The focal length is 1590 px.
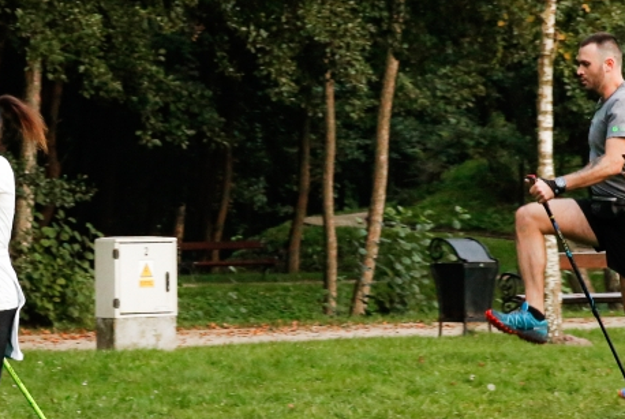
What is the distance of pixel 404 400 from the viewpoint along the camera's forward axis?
11.3 m

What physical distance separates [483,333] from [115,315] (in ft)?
13.2

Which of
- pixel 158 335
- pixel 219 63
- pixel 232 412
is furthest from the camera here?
pixel 219 63

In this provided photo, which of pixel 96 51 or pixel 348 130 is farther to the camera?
pixel 348 130

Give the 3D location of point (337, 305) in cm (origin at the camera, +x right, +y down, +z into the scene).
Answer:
(44, 165, 2752)

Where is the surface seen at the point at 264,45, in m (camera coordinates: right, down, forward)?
(-0.64, -2.17, 21.14)

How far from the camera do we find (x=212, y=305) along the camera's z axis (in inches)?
1023

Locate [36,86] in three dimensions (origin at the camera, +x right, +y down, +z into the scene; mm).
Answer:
(-3936, -1749, 22673)

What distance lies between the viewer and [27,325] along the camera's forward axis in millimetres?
21639

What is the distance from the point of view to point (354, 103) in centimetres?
2828

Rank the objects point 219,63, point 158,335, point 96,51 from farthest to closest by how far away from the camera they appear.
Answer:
point 219,63
point 96,51
point 158,335

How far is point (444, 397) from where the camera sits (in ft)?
37.3

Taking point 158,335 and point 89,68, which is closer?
point 158,335

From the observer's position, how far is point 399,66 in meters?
25.7

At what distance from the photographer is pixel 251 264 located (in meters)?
33.5

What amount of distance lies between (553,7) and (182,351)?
509 centimetres

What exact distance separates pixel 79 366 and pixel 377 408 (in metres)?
3.56

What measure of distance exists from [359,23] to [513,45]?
318 cm

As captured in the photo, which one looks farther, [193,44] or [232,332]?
[193,44]

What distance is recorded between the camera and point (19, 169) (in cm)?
2148

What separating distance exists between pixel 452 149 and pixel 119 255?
28.6 metres

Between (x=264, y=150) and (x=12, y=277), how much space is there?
30.6 m

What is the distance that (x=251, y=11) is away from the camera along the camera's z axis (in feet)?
69.4
